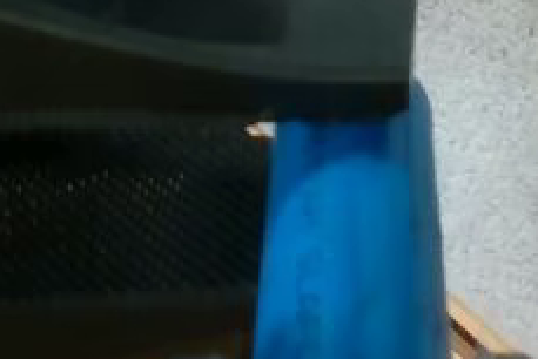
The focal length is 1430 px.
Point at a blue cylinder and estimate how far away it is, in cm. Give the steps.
Location: (348, 332)
Endpoints: (257, 324), (447, 324)
Apparent size = 447 − 257 = 190 px
True size ≈ 1.6 cm
Distance from the camera = focal length × true size ÷ apparent size = 1430 × 1.6 ÷ 190 = 12.0 cm
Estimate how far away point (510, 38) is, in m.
0.387
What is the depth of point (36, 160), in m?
0.168
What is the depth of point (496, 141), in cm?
39.0
